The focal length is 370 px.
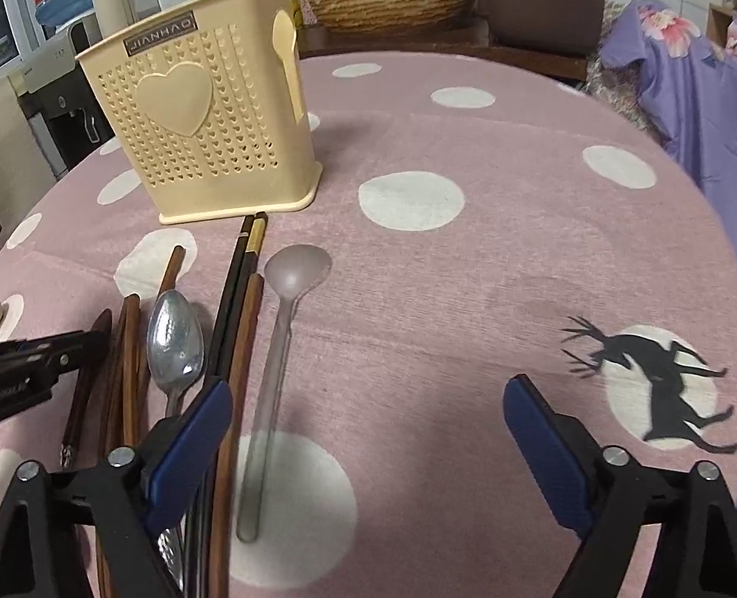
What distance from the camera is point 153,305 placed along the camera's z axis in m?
0.208

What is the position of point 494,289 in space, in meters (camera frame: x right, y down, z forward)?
(0.065, -0.005, 0.186)

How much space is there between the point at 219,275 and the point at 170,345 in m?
0.063

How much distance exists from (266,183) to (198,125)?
0.203 ft

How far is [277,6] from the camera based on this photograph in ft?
0.525

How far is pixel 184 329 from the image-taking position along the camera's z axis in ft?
0.567

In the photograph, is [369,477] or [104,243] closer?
[369,477]

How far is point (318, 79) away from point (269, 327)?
410 mm

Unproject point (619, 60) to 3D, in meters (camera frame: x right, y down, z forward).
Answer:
(0.408, -0.376, 0.406)

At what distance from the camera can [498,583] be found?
0.328ft

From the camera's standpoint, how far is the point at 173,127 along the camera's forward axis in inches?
7.79

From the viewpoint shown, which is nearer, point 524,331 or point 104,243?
point 524,331

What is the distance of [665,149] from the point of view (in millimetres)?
432

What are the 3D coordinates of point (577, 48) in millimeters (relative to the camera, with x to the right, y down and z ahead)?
(351, -410, 442)

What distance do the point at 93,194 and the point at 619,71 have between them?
2.592ft

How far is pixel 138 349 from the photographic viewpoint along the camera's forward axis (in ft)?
0.604

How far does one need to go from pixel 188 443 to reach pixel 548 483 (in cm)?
9.0

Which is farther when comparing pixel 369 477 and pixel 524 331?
pixel 524 331

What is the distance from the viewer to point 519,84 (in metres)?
0.374

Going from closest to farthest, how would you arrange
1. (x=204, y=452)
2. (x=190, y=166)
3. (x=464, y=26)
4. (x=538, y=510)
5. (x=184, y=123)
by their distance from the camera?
(x=204, y=452), (x=538, y=510), (x=184, y=123), (x=190, y=166), (x=464, y=26)

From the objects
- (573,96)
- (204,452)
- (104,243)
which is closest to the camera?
(204,452)

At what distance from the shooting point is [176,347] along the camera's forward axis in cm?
16.8

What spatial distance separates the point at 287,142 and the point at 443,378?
0.544 feet
